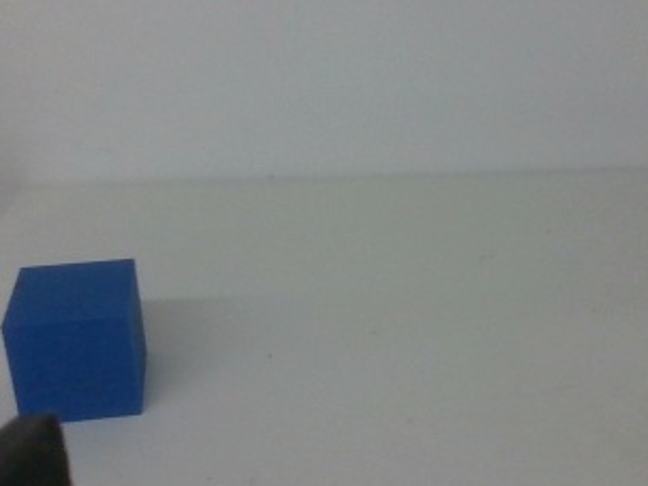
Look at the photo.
### Which is farther out, the point at (161, 108) or the point at (463, 260)?
the point at (161, 108)

### How much distance lies between the point at (336, 309) and the point at (161, 108), point to point?
21.5cm

### At what distance from the camera does the point at (261, 236) appear?
58.7cm

### Compute the depth of the point at (336, 309) in camera coordinates.
50.4cm

### Find the depth of the point at (445, 140).
64.3cm

### what depth is the point at (114, 386) at
41.9cm

